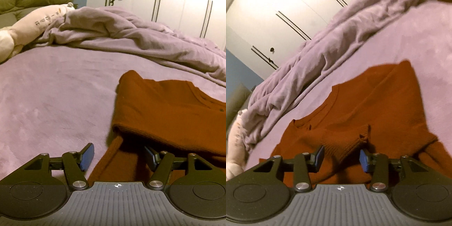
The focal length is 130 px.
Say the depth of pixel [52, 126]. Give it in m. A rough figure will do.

Along the camera's viewing axis, pixel [52, 126] is 0.18 meters out.

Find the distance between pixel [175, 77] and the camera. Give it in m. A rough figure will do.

Pixel [175, 77] sits 0.37 meters from the camera.

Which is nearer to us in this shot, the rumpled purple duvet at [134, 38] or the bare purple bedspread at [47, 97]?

Between the rumpled purple duvet at [134, 38] and the bare purple bedspread at [47, 97], the lens is nearest to the bare purple bedspread.

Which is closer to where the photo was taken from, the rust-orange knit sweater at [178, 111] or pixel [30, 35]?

Looking at the rust-orange knit sweater at [178, 111] and pixel [30, 35], the camera sits closer to the rust-orange knit sweater at [178, 111].

